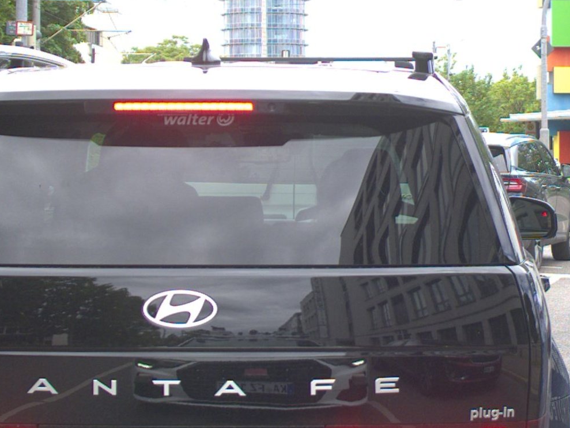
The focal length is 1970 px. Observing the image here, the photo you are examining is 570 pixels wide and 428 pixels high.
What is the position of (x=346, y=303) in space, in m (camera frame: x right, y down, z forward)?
(0.14, 0.20, 4.49)

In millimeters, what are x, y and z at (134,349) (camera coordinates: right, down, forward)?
(-331, 297, 4376)

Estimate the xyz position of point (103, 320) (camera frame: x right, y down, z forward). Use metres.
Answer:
(-0.40, 0.24, 4.43)

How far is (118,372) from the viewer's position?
170 inches

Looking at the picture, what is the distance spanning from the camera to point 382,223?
4.78m

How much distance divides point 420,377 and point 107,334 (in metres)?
0.71

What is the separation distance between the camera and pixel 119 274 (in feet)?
14.5

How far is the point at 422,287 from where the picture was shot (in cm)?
439

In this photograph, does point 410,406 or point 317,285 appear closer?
point 410,406

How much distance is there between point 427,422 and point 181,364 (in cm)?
56

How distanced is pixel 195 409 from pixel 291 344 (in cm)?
26

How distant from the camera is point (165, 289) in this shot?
4.33 metres

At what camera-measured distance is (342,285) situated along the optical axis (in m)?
4.47

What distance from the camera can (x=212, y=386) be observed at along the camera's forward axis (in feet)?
14.3

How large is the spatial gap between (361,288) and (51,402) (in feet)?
2.41

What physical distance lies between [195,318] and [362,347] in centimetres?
37

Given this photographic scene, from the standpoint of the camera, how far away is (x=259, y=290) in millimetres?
4386

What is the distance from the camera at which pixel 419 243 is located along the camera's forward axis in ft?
14.9

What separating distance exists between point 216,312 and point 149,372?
0.69 ft
